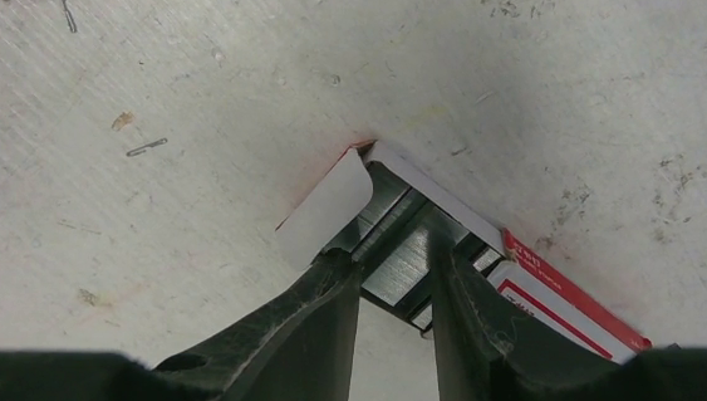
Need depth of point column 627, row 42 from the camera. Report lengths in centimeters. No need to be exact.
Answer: 13 cm
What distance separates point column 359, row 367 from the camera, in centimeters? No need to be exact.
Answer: 19 cm
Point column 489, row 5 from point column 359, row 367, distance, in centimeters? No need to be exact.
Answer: 13 cm
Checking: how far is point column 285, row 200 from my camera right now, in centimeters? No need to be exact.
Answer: 16 cm
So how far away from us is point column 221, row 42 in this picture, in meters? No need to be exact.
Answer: 0.14 m
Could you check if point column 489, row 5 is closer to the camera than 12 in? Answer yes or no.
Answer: yes
